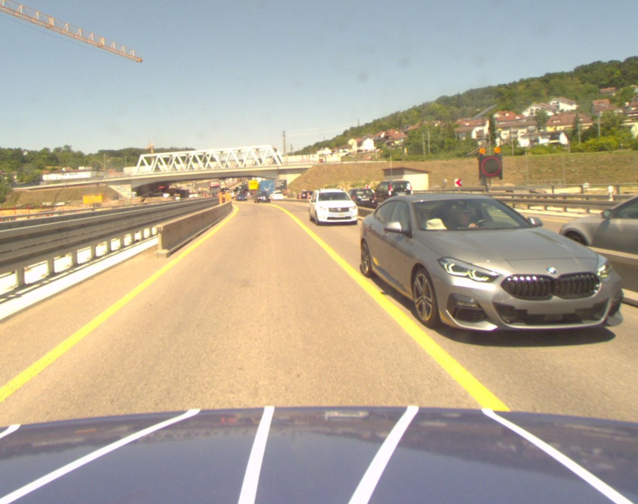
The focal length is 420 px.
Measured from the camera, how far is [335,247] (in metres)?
12.1

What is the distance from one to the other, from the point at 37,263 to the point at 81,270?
2092mm

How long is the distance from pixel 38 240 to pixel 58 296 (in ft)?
3.37

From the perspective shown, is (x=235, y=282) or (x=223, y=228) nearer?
(x=235, y=282)

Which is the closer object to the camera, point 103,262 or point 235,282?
point 235,282

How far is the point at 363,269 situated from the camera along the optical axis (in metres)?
7.66

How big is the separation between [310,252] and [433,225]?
436 cm

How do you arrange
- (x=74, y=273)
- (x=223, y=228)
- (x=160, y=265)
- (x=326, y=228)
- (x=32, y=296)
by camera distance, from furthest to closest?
(x=223, y=228), (x=326, y=228), (x=160, y=265), (x=74, y=273), (x=32, y=296)

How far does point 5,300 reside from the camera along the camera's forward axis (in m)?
6.29

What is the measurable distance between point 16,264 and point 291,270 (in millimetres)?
4884

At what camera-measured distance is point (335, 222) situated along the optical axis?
20.2 metres

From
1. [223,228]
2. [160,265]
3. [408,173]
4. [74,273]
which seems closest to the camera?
[74,273]

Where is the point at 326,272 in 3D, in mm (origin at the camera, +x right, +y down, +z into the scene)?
(90, 376, 8626)

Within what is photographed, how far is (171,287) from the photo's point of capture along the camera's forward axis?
7475mm

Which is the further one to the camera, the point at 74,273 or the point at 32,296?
the point at 74,273

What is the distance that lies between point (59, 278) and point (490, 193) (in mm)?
24907

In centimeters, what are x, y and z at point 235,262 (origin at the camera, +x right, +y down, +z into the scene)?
(-204, 22, 1002)

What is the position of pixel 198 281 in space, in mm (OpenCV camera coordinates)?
(-2321, 549, 7956)

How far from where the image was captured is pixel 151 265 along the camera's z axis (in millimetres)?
9665

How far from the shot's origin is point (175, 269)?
9055 mm

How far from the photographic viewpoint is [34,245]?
6617 mm

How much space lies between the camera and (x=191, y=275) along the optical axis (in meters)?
8.49

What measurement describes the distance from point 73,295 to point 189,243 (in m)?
6.04
